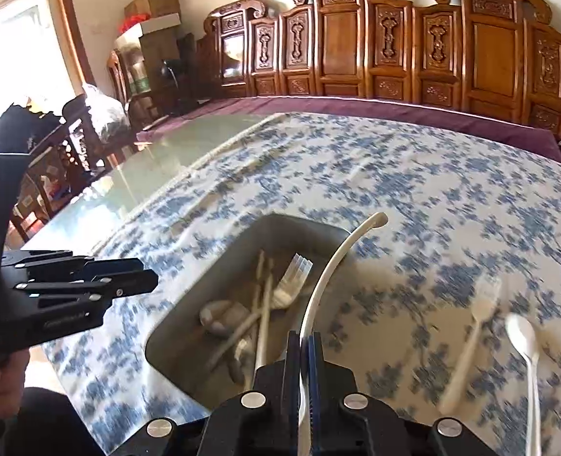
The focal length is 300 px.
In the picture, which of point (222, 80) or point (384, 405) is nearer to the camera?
point (384, 405)

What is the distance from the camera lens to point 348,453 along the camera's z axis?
5.8cm

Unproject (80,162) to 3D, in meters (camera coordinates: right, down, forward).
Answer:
(-1.035, -0.374, 1.281)

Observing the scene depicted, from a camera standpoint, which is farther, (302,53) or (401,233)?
(302,53)

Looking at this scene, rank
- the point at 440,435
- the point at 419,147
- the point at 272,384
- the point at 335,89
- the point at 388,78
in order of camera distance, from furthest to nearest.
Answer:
the point at 335,89 > the point at 388,78 > the point at 419,147 > the point at 272,384 > the point at 440,435

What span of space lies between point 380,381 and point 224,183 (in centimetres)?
42.8

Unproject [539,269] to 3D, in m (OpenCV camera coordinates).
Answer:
(0.311, 0.038, 0.259)

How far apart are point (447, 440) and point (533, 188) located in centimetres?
53.1

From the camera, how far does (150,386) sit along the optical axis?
252 millimetres

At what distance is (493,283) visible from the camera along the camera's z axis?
0.264m

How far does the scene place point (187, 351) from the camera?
0.272 m

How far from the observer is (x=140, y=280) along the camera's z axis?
0.210m

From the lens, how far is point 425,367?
21.6 cm

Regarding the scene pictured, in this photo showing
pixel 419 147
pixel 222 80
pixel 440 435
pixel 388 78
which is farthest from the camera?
pixel 222 80

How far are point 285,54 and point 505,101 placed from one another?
1.107 m

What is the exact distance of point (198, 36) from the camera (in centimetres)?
173.6

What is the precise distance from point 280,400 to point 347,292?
234 millimetres

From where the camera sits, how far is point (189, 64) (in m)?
1.847

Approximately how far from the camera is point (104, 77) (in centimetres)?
173.6

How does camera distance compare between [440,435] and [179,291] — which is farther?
[179,291]

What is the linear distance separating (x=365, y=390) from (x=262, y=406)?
0.597 ft

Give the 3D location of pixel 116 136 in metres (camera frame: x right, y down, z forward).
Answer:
(-1.055, -0.619, 1.662)

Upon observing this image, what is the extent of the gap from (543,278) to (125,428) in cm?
48.7
